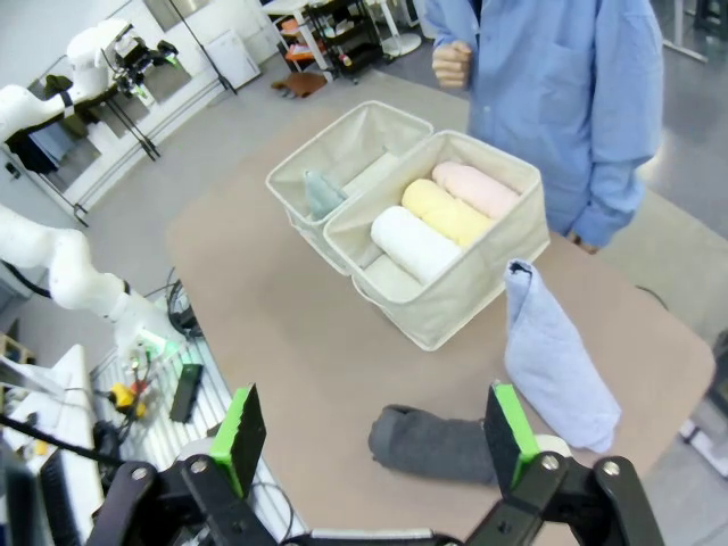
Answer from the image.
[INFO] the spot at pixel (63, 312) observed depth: 294 cm
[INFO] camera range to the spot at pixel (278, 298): 78 cm
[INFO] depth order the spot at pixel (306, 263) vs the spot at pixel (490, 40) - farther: The spot at pixel (306, 263)
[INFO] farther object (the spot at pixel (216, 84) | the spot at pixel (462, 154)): The spot at pixel (216, 84)
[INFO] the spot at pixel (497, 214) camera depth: 59 cm
